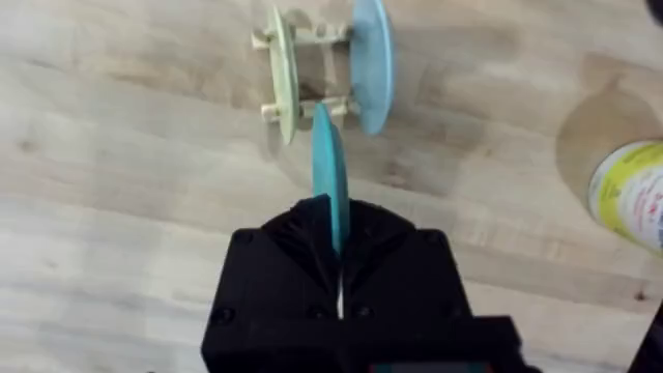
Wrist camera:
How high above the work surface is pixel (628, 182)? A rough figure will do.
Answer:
around 0.05 metres
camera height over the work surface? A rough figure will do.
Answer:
around 0.39 metres
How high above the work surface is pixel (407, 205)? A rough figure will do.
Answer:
around 0.00 metres
